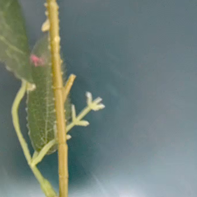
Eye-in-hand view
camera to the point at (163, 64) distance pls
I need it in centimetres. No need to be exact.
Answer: About 11 cm.
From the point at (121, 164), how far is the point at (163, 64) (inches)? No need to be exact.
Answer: roughly 2 in
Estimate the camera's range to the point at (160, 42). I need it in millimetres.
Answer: Its depth is about 113 mm.
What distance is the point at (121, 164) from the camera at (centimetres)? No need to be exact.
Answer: Its depth is about 11 cm.
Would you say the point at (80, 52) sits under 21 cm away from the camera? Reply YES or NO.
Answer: YES
